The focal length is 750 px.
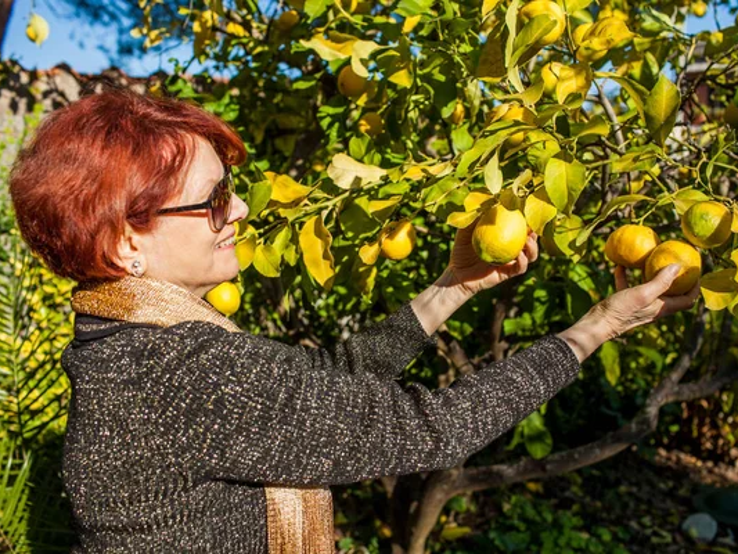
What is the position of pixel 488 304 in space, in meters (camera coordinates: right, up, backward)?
(0.35, -0.08, -2.18)

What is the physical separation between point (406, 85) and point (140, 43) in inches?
211

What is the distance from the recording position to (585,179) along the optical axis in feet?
3.37

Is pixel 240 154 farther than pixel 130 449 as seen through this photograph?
Yes

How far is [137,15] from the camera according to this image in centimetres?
614

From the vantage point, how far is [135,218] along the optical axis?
48.4 inches

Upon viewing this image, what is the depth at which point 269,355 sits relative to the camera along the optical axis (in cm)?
114

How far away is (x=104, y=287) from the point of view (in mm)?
1282

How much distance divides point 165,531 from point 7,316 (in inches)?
77.1

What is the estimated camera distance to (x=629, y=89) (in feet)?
3.73

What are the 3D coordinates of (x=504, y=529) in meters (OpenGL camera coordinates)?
(0.62, -1.15, -3.43)

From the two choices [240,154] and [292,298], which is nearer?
[240,154]

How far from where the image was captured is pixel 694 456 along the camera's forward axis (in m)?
4.41

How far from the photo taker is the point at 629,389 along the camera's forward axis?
167 inches

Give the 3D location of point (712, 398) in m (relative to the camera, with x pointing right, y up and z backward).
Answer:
(1.95, -0.69, -4.24)

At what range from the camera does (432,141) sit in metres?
2.72

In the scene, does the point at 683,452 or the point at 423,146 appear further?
the point at 683,452

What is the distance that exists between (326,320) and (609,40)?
2220 millimetres

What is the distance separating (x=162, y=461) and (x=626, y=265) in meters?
0.80

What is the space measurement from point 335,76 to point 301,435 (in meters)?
1.43

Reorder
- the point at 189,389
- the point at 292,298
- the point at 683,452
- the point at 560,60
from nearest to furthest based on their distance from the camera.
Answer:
the point at 189,389, the point at 560,60, the point at 292,298, the point at 683,452

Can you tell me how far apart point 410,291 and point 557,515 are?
187 centimetres

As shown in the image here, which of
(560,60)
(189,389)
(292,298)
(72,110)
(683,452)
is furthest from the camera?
(683,452)
